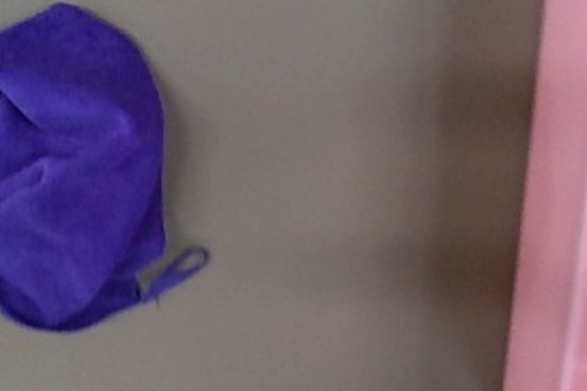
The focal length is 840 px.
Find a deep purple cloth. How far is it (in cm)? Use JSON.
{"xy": [59, 102], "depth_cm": 39.7}
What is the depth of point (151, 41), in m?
0.442
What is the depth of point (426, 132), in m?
0.460
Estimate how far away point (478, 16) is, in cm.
43.8
